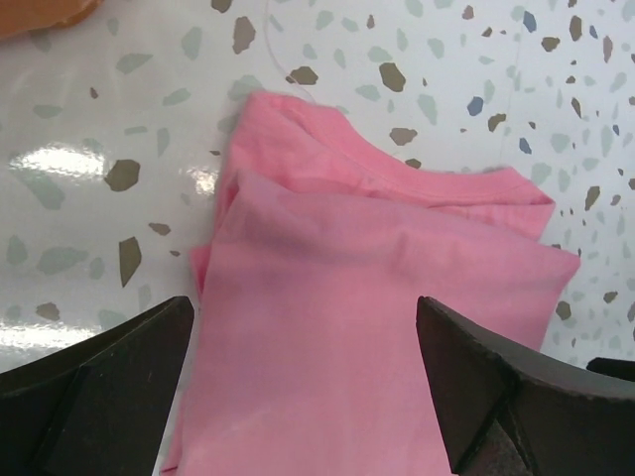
From the camera, how far is the spot at 605,197, in millimeters? Answer in JSON. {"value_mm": 339}
Tell me how far it is between the spot at 547,405 and the spot at 402,395. I need it in millimeters. Answer in JSON. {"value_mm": 205}
How far does the spot at 547,405 lie from the point of view of this shot, in millimeters? Answer in JSON. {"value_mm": 64}
